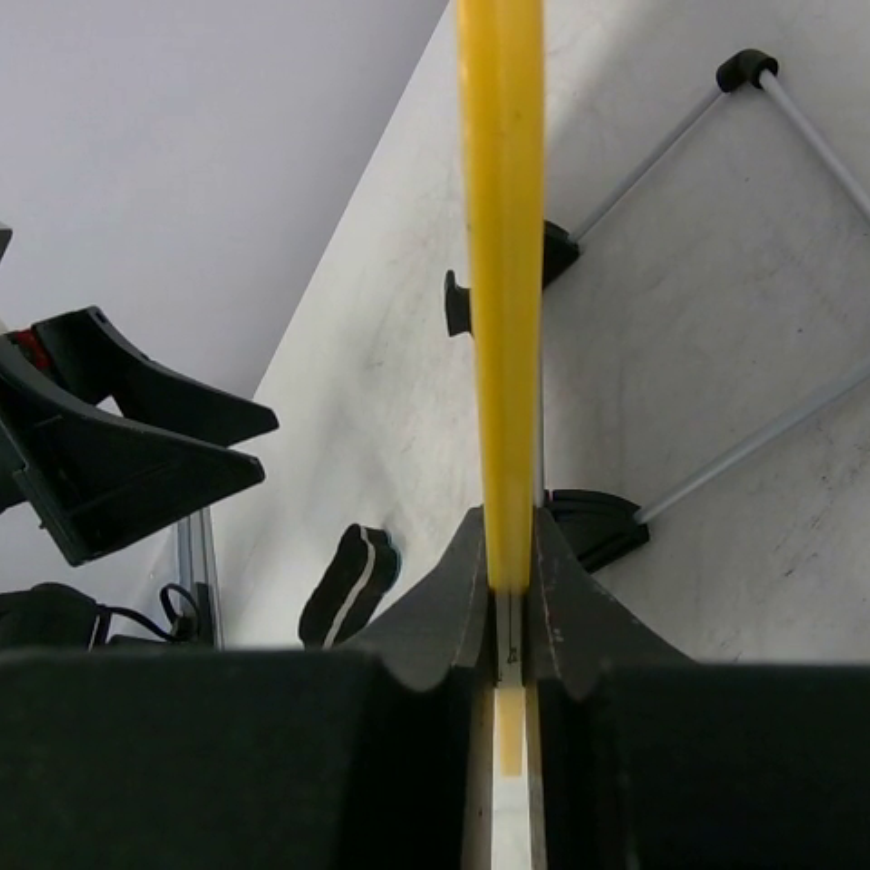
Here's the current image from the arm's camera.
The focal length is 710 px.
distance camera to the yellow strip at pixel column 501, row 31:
5.4 cm
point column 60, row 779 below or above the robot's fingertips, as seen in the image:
below
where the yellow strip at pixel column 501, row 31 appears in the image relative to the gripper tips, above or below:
above
